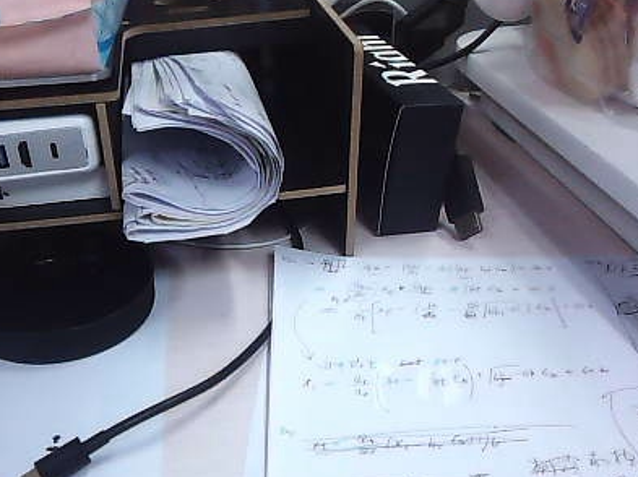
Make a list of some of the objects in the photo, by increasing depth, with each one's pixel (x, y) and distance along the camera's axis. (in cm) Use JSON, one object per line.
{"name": "black box", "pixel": [409, 128], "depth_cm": 39.7}
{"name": "white paper with handwriting", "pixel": [203, 153], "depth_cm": 39.8}
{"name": "black USB cable", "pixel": [463, 203], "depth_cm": 42.3}

